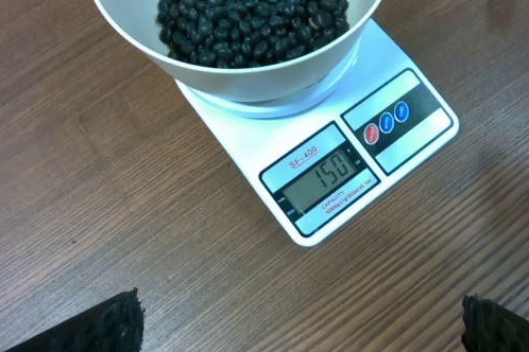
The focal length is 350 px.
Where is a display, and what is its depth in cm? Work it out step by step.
Pixel: (333, 171)
Edges: (291, 203), (348, 159)
Size in pixels = √((348 − 291)² + (203 − 159)²) = 72 px
Actual size ≈ 5.1 cm
Distance from the camera = focal length × actual size ÷ size in pixels = 350 × 5.1 ÷ 72 = 24.8 cm
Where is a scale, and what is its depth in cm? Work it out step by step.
Pixel: (323, 144)
Edges: (240, 168), (399, 49)
Size in pixels = √((399 − 240)² + (168 − 49)²) = 199 px
Actual size ≈ 15.0 cm
Distance from the camera = focal length × actual size ÷ size in pixels = 350 × 15.0 ÷ 199 = 26.4 cm
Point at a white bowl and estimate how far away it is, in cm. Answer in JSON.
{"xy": [259, 84], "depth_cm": 18.2}
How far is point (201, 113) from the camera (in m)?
0.25
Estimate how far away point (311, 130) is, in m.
0.24
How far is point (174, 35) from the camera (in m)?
0.23
